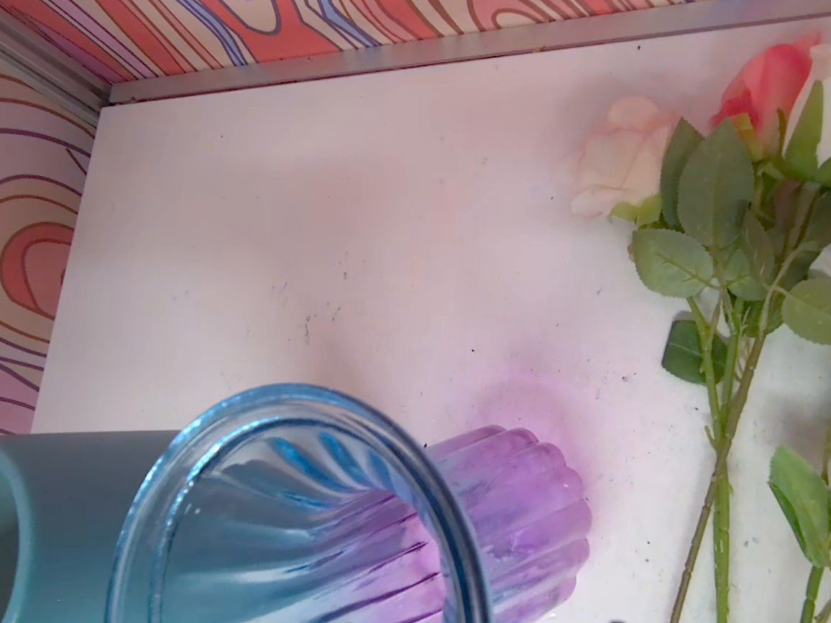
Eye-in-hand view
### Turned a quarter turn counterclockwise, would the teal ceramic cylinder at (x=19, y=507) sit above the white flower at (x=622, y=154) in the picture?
no

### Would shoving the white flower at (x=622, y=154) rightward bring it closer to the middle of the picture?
no

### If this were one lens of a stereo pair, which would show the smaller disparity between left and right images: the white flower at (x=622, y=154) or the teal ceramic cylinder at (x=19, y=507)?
the white flower

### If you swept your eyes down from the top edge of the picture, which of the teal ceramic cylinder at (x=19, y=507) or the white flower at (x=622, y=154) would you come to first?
the white flower

